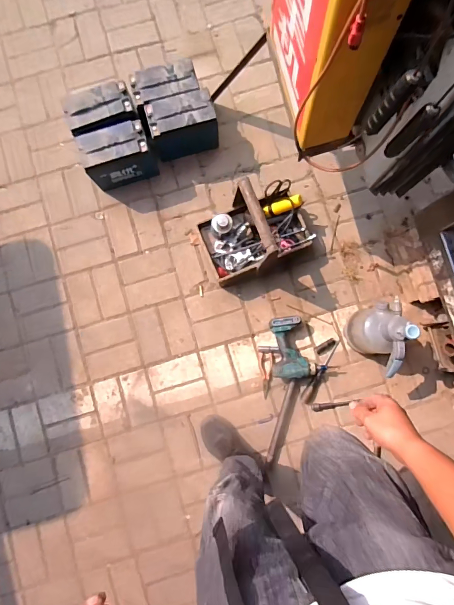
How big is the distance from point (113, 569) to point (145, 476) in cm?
29.1

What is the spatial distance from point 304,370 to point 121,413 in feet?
2.095

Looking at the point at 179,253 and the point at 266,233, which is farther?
the point at 179,253

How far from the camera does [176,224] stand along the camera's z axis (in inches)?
49.51

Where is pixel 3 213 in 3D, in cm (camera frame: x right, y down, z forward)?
(-80.7, -32.1, 125.8)

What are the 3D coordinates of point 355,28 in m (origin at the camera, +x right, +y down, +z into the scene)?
(0.189, -0.403, 0.513)

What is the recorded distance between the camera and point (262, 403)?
119.3 cm

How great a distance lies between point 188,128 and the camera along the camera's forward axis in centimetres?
113.5

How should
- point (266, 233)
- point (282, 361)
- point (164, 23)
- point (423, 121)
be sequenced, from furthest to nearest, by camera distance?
1. point (164, 23)
2. point (282, 361)
3. point (266, 233)
4. point (423, 121)

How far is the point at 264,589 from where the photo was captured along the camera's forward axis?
47.9cm

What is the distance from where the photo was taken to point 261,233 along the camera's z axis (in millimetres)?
989

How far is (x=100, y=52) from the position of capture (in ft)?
4.297

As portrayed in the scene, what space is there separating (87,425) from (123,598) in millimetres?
551

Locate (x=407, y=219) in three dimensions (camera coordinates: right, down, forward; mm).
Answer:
(636, -293, 1232)

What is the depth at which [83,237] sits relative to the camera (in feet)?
4.099

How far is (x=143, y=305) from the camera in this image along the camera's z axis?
4.041 ft

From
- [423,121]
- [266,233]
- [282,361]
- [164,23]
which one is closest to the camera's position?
[423,121]

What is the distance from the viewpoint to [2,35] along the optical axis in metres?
1.334

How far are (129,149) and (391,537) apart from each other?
1155mm

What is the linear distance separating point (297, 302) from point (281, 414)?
0.386 m

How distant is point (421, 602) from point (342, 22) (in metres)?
0.784

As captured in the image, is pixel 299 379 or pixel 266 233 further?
pixel 299 379

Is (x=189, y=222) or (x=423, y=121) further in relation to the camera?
(x=189, y=222)
